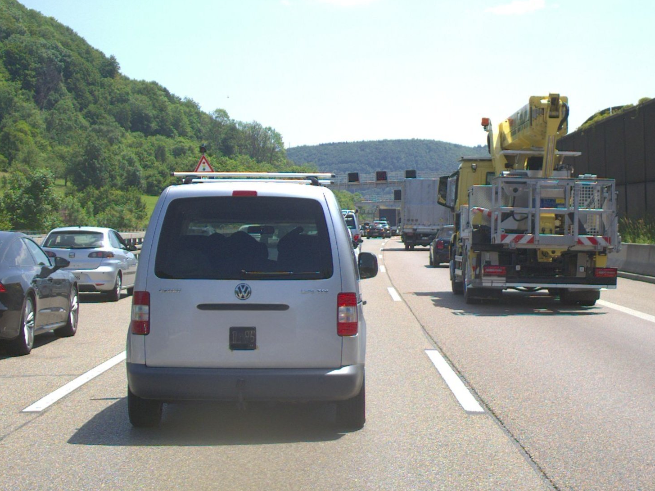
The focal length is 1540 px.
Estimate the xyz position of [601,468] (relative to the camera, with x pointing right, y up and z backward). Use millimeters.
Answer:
(1701, -1374, -9564)

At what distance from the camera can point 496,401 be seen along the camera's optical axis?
1322 cm

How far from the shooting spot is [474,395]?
44.6 feet

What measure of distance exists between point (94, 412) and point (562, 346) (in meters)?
8.35

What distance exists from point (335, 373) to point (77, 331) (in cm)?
1025

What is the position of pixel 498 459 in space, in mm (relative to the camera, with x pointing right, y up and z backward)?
(1109, -1381, -10032)

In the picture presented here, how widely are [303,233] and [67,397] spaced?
3.86 m

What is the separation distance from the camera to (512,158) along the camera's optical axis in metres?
31.5

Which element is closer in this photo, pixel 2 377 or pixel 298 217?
pixel 298 217

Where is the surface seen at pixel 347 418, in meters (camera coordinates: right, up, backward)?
(0.14, -1.21, -10.88)

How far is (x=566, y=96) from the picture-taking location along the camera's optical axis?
1033 inches

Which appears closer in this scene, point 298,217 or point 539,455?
point 539,455

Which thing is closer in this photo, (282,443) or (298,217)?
(282,443)

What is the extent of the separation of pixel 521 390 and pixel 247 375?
4304 mm

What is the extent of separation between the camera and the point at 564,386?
14.4 m

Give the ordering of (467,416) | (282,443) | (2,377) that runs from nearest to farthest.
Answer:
(282,443) → (467,416) → (2,377)

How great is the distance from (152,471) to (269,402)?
1213 millimetres

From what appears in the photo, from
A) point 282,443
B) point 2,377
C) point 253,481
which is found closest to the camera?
point 253,481

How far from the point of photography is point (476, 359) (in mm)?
17100

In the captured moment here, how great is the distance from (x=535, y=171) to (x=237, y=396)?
1703cm

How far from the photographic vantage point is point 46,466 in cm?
963

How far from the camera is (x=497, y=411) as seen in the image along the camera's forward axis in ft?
40.8

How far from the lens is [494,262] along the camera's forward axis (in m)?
27.8
